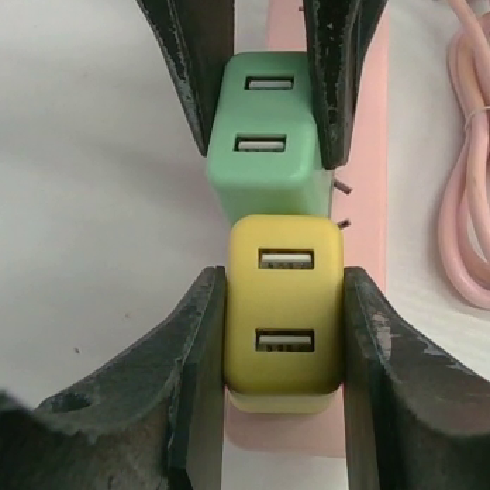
Tell me how wide the teal plug at (268,178) is. (Unit: inches) Answer in JSON.
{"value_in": 1.0}

depth check: the teal plug at (268,178) vs the pink socket strip, which is farther
Answer in JSON.
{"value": "pink socket strip"}

What distance separates the yellow plug at (285,368) from the camera in inches? Answer in JSON.
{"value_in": 4.9}

